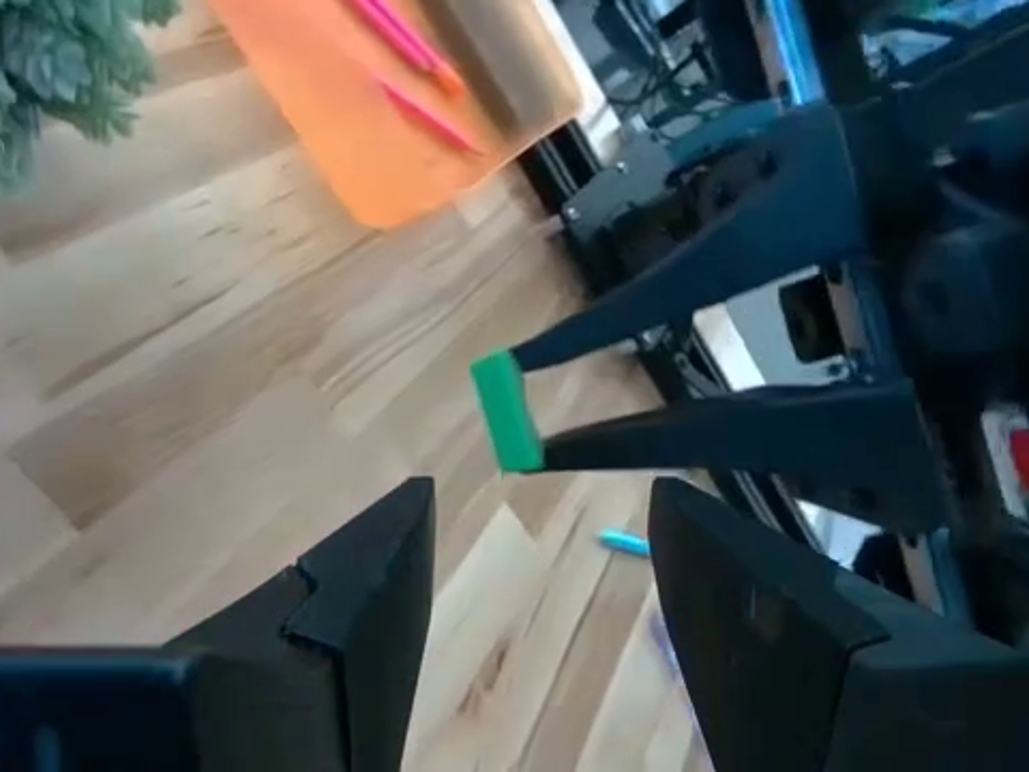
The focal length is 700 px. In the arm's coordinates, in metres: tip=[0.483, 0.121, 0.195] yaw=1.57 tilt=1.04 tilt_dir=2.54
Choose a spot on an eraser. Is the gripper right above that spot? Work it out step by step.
Eraser: pixel (504, 412)
Spot straight below the gripper: (113, 627)
Offset right in the image ≈ 0.001 m
Offset up in the image ≈ 0.022 m
Image right, in the arm's axes = (cos(yaw), sin(yaw)) = (cos(1.57), sin(1.57)) = (0.001, 1.000)
Image up, in the arm's axes = (-sin(yaw), cos(yaw)) = (-1.000, 0.001)
Move = offset right * image right + offset up * image up = 0.001 * (0.001, 1.000) + 0.022 * (-1.000, 0.001) = (-0.022, 0.001) m
New position = tip + move = (0.483, 0.121) + (-0.022, 0.001) = (0.461, 0.122) m
Distance to move = sqrt((-0.022)^2 + 0.001^2) = 0.022 m
Lined up (within 0.02 m)? 0.022 >= 0.02, so no
